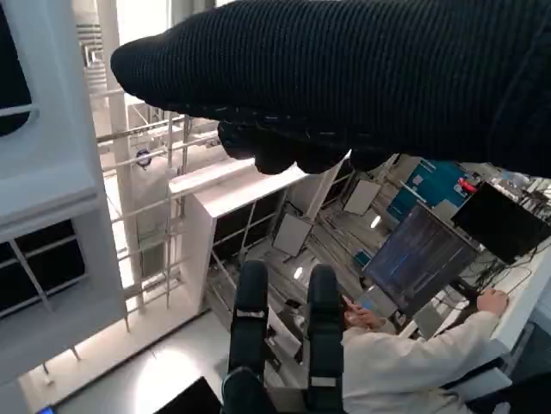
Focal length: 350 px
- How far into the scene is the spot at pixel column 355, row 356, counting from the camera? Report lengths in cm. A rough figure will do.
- 118 cm.
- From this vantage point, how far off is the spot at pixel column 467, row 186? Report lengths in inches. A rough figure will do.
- 72 in.
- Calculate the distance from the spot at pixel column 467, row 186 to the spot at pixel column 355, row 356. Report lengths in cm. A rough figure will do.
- 116 cm.
